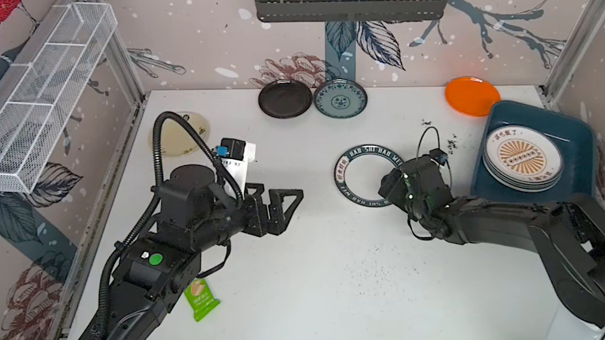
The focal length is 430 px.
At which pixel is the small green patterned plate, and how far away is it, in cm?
(336, 97), 121.1 cm
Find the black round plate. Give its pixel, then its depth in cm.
(283, 99), 130.2 cm
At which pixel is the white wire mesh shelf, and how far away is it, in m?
(8, 157), 0.706 m
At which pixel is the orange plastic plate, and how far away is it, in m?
(475, 97), 1.205 m
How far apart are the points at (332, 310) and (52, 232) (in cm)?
59.8
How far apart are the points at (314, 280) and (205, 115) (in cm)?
54.5
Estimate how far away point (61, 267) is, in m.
0.92
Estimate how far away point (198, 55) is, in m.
1.17
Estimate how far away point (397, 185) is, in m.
0.88
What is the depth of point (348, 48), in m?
1.17
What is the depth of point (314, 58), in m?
1.19
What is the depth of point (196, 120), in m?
1.17
